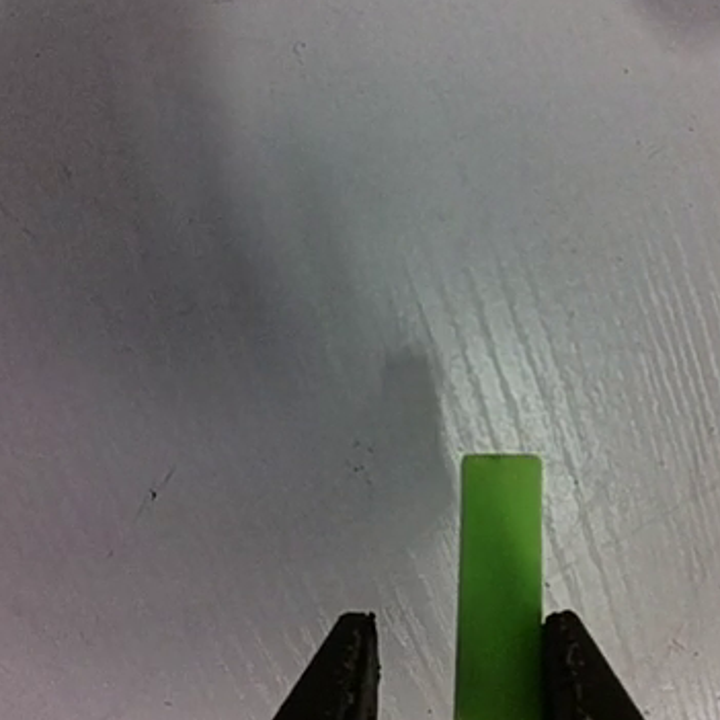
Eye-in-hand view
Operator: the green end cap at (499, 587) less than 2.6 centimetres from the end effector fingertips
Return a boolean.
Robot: True
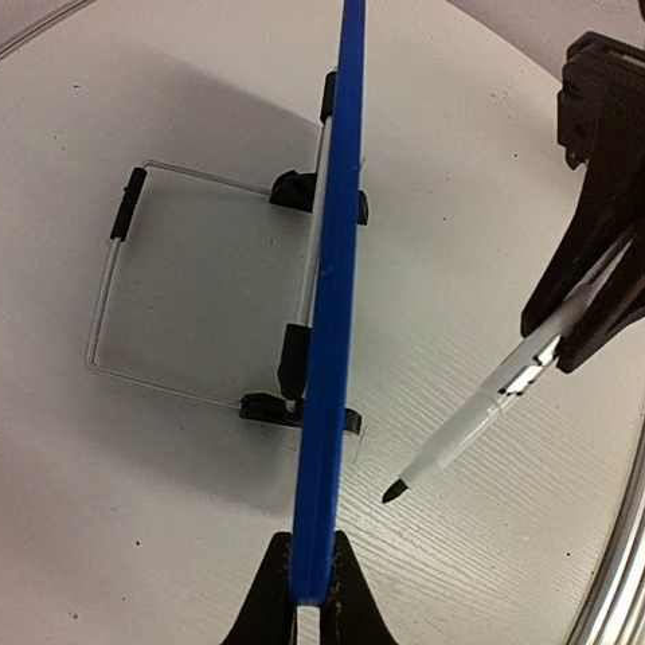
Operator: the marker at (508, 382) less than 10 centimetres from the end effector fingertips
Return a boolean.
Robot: True
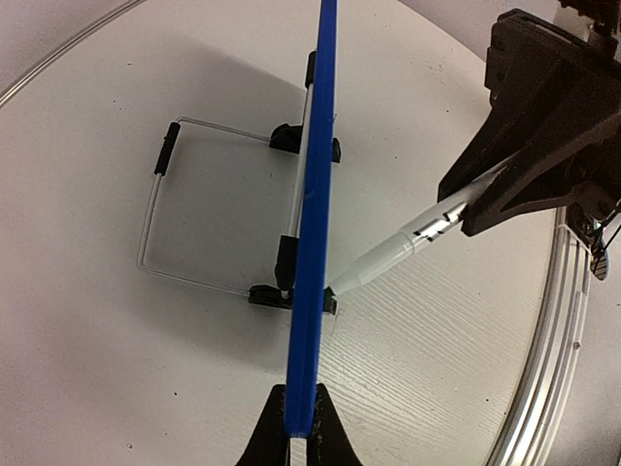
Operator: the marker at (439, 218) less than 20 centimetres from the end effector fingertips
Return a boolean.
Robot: True
